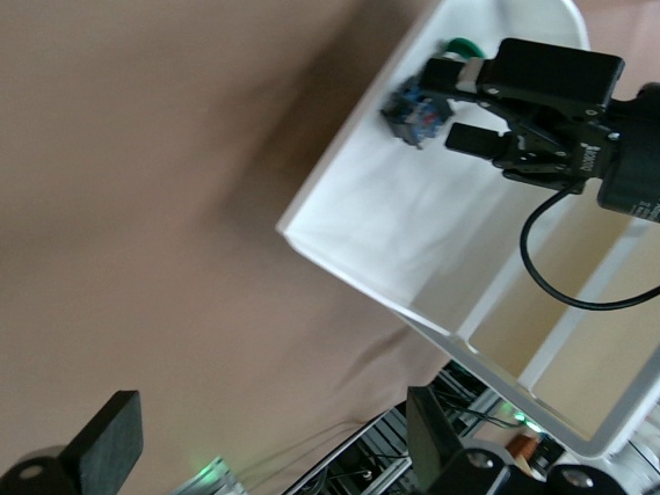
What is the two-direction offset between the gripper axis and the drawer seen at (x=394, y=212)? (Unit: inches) It's 3.7 in to the right and 2.1 in up in the gripper's frame.
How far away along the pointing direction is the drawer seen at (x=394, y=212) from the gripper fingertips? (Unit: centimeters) Still 26.2 cm.
